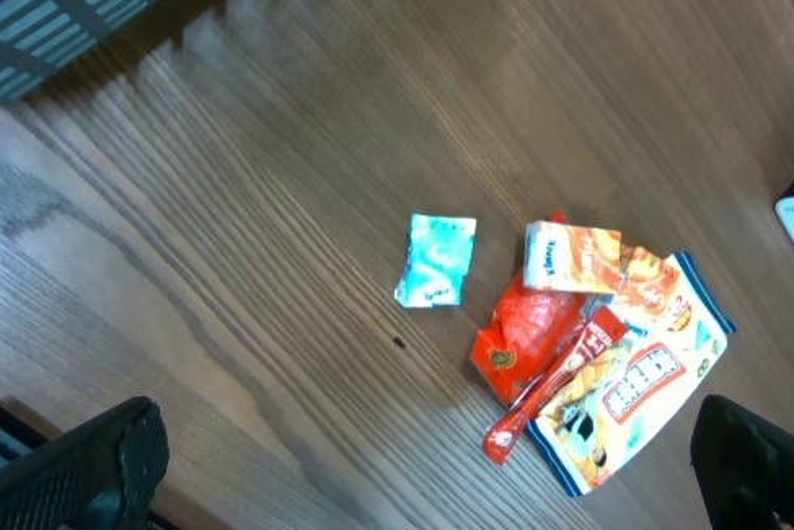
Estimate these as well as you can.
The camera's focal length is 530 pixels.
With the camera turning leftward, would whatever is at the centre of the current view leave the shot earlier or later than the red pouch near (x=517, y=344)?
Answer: later
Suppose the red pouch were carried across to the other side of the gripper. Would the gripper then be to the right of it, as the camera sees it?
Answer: yes
